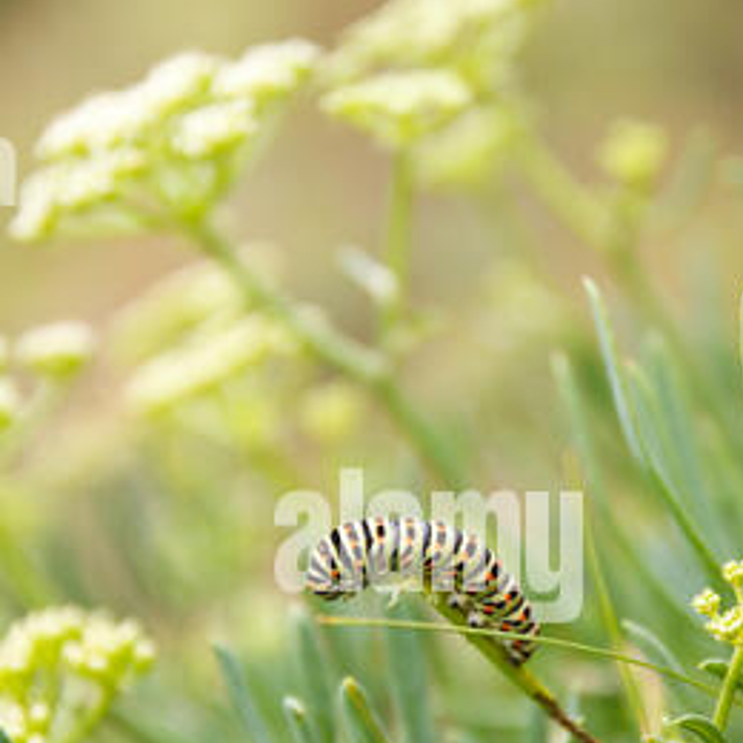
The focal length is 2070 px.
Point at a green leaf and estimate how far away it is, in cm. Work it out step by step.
Position in the image: (641, 441)
Edges: (587, 281), (712, 578)
Span in pixels = √((712 - 587)² + (578 - 281)²) = 322 px
Actual span ≈ 3.9 cm
Distance from the camera = focal length × actual span / span in pixels = 2070 × 3.9 / 322 = 25.1 cm
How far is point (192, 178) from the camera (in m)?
0.381
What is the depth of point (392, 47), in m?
0.428
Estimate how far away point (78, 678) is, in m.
0.321
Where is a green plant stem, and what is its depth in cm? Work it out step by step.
Position in the image: (332, 350)
Edges: (184, 221), (458, 475)
Span in pixels = √((458 - 184)² + (475 - 221)²) = 374 px
Actual span ≈ 6.9 cm
Distance from the camera = focal length × actual span / span in pixels = 2070 × 6.9 / 374 = 38.2 cm
